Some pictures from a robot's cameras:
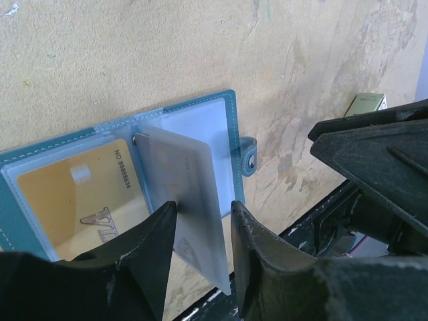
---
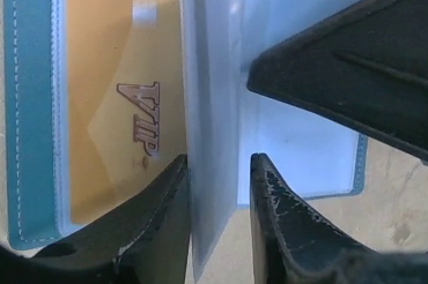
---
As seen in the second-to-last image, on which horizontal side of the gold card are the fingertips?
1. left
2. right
2. right
